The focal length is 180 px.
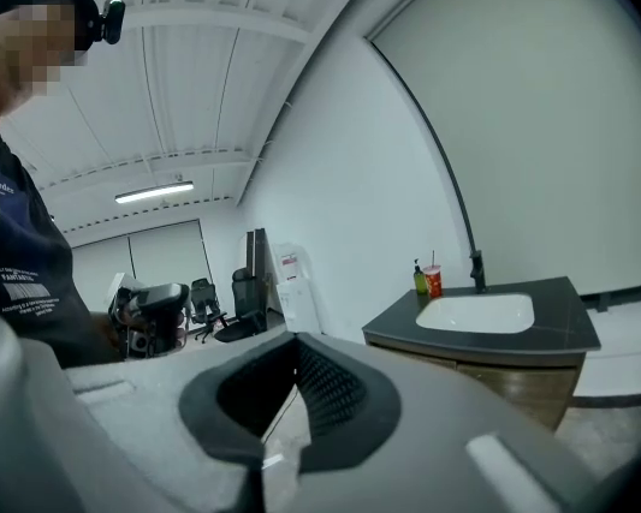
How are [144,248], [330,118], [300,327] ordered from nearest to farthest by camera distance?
[330,118] < [300,327] < [144,248]

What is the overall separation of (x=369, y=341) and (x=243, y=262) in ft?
9.518

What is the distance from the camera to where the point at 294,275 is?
6.901ft

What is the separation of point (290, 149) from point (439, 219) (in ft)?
5.535

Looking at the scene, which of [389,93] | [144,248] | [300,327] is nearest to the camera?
[389,93]

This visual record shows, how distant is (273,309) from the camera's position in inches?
143.38

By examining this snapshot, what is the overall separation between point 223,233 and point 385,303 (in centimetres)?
390.6

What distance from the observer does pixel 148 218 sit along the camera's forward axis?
2.948 meters

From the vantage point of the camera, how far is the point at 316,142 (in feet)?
4.797

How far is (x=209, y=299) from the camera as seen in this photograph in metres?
2.940

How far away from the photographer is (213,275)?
3705 millimetres

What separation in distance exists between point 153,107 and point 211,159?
3.748ft

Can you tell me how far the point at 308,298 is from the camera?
83.15 inches

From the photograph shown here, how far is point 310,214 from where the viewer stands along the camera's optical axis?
182.1cm

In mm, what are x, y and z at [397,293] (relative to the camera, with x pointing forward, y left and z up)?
(1227, -535, -260)

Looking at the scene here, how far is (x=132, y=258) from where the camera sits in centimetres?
277.1

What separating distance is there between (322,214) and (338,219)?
206mm

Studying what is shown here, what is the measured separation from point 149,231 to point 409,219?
15.813ft

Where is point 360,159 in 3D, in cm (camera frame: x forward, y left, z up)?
(117.2, -29.4, 67.9)

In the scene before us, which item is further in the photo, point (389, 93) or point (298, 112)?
point (298, 112)

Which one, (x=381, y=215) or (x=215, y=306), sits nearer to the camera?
(x=381, y=215)

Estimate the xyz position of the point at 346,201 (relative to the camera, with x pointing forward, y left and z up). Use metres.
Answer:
(1.387, -0.214, 0.432)

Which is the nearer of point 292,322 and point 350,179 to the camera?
point 350,179
